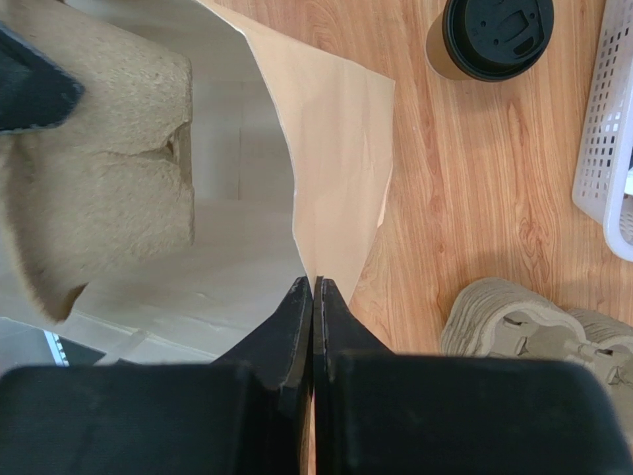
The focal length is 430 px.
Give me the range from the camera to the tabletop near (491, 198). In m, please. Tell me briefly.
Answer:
The tabletop near (491, 198) has a depth from the camera of 0.461 metres.
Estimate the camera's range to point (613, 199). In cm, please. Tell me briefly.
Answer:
Along the camera's viewing axis, point (613, 199) is 36.2 centimetres out.
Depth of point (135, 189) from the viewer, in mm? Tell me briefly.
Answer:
The depth of point (135, 189) is 123 millimetres.
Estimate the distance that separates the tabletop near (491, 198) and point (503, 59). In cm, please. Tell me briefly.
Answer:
Between the tabletop near (491, 198) and point (503, 59), the distance is 17.0 centimetres.
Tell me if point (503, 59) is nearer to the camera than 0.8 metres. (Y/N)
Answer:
Y
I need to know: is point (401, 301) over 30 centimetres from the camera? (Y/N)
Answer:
Y
